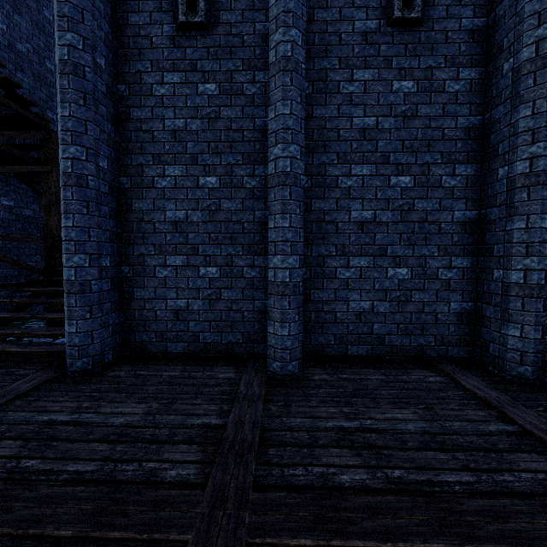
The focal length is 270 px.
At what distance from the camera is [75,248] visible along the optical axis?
384 cm

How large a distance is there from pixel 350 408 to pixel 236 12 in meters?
6.07

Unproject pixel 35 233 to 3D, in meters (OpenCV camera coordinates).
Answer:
(-6.99, -1.17, 8.03)

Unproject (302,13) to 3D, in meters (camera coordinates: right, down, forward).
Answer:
(0.40, -3.53, 3.71)

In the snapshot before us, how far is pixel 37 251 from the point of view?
26.6ft

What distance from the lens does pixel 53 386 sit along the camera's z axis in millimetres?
3607

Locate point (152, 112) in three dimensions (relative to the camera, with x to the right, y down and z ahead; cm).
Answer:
(-200, -267, 453)

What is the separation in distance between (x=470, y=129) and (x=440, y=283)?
2.51 metres

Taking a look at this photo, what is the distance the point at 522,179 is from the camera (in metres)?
3.74

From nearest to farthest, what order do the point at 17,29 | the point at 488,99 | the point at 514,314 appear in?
the point at 514,314 → the point at 488,99 → the point at 17,29

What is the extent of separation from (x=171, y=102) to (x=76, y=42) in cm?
132

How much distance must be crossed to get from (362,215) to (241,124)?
8.21ft

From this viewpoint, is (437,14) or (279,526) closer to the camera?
(279,526)

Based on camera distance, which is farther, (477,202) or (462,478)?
(477,202)

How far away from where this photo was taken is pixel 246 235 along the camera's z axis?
4.59m

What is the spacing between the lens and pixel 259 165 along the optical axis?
4523 millimetres

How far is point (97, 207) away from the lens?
13.2 feet

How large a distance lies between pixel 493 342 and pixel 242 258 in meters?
4.11

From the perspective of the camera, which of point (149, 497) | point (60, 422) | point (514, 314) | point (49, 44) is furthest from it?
point (49, 44)

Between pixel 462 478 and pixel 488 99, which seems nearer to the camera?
pixel 462 478

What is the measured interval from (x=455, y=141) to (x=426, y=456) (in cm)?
454

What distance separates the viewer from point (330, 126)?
4.46m

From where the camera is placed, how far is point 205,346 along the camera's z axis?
4.71m
